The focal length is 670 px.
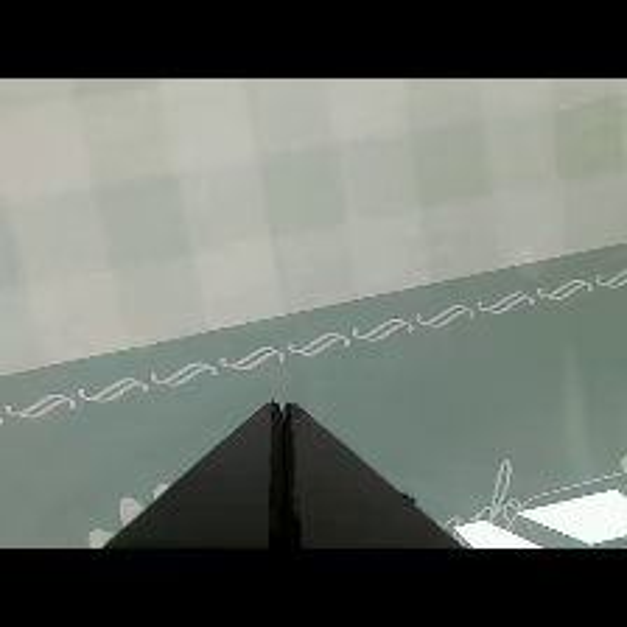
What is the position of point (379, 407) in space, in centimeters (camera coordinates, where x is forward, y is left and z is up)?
(35.2, -4.5, -4.3)

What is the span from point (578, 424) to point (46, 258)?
29.4 cm

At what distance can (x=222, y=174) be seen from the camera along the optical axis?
0.318 meters

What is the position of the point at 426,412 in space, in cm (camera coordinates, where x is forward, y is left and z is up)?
(35.7, -7.1, -4.7)

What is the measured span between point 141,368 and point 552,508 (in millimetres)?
243

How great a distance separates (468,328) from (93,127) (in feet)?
0.690

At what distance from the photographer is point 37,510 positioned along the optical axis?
326 millimetres

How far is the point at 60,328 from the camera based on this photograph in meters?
0.316

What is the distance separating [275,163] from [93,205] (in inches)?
3.43

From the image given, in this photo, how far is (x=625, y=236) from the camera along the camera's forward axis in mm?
362

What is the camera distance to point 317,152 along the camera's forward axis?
32.4 cm

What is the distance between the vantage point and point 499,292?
354 mm

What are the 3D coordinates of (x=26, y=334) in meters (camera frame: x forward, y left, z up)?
(0.313, 0.124, -0.005)

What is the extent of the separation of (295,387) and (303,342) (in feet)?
0.077

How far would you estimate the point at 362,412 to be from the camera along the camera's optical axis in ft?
1.149

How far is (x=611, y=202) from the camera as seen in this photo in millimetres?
357

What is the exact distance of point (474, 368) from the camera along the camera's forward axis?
35.8 cm

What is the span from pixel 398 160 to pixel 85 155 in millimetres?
149
